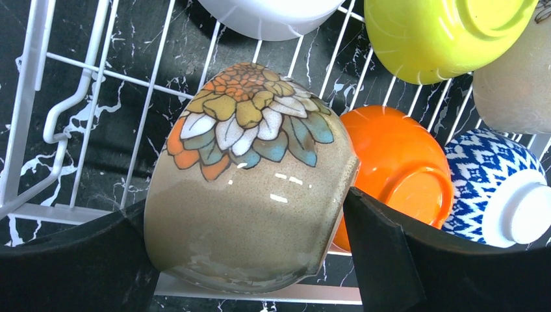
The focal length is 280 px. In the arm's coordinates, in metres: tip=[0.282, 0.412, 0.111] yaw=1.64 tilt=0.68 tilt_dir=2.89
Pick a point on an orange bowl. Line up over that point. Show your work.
Orange bowl: pixel (404, 175)
Spot straight below the gripper: (261, 192)
Error right in the picture ≈ 0.087 m
Error up in the picture ≈ 0.003 m
Picture right, in the arm's axes = (cos(yaw), sin(yaw)) = (cos(1.64), sin(1.64)) = (-0.069, 0.998)
Picture up, in the arm's axes = (-sin(yaw), cos(yaw)) = (-0.998, -0.069)
Move = error right × picture right + error up × picture up = 0.087 × (-0.069, 0.998) + 0.003 × (-0.998, -0.069) = (-0.009, 0.087) m
New position = tip + move = (0.282, 0.412) + (-0.009, 0.087) = (0.273, 0.499) m
Length of the move = √((-0.009)² + 0.087²) = 0.087 m
Lined up before moving (within 0.02 m)? 0.087 ≥ 0.02, so no
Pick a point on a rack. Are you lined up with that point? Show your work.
Rack: pixel (67, 214)
Spot straight below the gripper: (261, 192)
Error right in the picture ≈ -0.106 m
Error up in the picture ≈ -0.018 m
Picture right, in the arm's axes = (cos(yaw), sin(yaw)) = (cos(1.64), sin(1.64)) = (-0.069, 0.998)
Picture up, in the arm's axes = (-sin(yaw), cos(yaw)) = (-0.998, -0.069)
Move = error right × picture right + error up × picture up = -0.106 × (-0.069, 0.998) + (-0.018) × (-0.998, -0.069) = (0.025, -0.105) m
New position = tip + move = (0.282, 0.412) + (0.025, -0.105) = (0.307, 0.307) m
Length of the move = √(0.025² + (-0.105)²) = 0.108 m
Lined up (within 0.02 m)? 0.108 ≥ 0.02, so no
